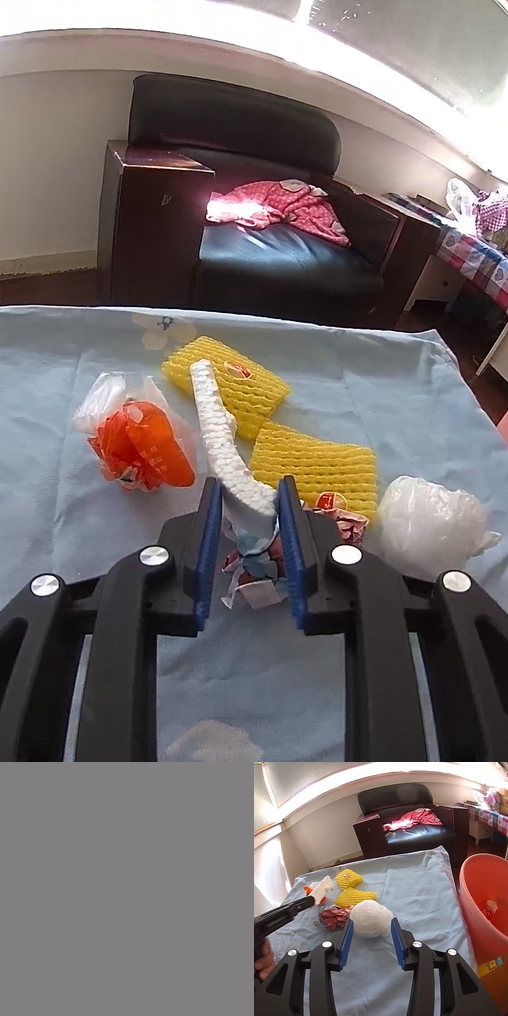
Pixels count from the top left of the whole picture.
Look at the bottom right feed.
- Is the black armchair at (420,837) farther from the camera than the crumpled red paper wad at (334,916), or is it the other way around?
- The black armchair.
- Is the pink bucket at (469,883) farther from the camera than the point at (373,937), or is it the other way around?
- The pink bucket at (469,883).
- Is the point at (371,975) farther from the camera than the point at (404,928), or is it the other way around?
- The point at (404,928).
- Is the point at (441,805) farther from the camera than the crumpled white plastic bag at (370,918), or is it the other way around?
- The point at (441,805).
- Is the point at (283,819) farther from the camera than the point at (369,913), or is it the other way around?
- The point at (283,819).
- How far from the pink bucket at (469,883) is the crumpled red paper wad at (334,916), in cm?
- 29 centimetres.
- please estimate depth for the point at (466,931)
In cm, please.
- 13 centimetres.
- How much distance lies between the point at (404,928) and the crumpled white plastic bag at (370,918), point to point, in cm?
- 6 centimetres.
